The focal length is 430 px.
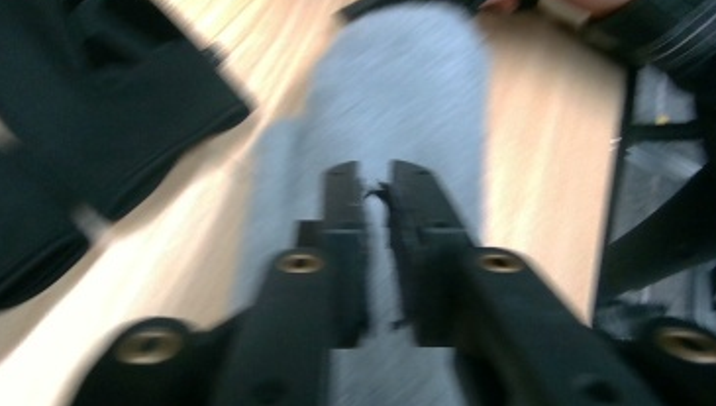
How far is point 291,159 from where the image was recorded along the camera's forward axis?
0.197m

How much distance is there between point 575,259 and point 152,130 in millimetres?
225

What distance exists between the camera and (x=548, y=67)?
29.1cm

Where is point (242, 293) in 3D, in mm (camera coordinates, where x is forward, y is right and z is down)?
(181, -50, 39)

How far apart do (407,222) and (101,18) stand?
0.652 ft

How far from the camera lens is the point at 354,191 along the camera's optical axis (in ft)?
0.331

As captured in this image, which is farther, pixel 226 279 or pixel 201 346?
pixel 226 279

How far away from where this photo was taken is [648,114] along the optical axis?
3.863ft

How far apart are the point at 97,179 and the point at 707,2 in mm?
317

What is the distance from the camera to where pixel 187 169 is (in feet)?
0.653

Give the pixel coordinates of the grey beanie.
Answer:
(401, 79)

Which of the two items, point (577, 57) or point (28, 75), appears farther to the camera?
point (577, 57)

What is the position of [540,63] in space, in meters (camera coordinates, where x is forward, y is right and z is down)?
(0.291, 0.123, -0.094)

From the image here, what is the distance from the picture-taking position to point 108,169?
0.562ft

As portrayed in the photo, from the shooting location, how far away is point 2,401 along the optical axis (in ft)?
0.483

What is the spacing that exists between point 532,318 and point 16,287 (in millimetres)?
175

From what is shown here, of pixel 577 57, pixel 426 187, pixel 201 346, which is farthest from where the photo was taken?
pixel 577 57

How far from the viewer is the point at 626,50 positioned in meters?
0.278
